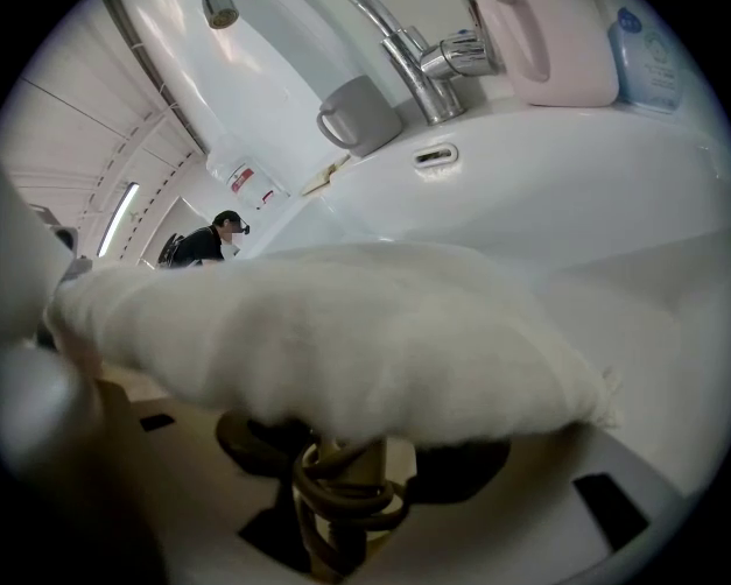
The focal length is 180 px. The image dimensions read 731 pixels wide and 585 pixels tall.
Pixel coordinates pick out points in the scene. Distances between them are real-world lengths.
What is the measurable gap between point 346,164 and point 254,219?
49.90 inches

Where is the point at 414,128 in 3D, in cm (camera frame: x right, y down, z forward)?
(6.2, -20.2, 16.5)

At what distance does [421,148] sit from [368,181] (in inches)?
4.19

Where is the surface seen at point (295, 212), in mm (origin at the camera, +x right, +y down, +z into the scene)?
(-161, -185, 367)

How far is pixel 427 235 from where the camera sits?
226 millimetres

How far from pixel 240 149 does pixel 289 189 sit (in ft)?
1.593

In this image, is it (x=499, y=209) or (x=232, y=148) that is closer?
(x=499, y=209)

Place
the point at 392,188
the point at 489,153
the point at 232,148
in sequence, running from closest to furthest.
1. the point at 489,153
2. the point at 392,188
3. the point at 232,148

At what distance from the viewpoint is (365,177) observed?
23.6cm

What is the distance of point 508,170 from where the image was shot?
0.328ft

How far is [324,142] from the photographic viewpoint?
37.4cm

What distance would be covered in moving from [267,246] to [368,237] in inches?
8.54

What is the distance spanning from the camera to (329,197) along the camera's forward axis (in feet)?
1.129

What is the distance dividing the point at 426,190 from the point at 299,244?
284 mm

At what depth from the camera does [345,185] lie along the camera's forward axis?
0.282 metres

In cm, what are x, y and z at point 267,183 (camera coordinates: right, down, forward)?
(-68.6, -76.6, 101.4)

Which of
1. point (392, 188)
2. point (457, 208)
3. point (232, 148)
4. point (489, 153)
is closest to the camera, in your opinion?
point (489, 153)

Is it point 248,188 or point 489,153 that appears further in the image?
point 248,188

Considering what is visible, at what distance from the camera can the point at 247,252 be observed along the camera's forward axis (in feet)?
1.382

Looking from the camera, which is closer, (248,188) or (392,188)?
(392,188)

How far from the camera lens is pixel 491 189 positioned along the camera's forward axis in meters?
0.123

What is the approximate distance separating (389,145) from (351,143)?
5.4 centimetres

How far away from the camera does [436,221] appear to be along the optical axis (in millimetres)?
198
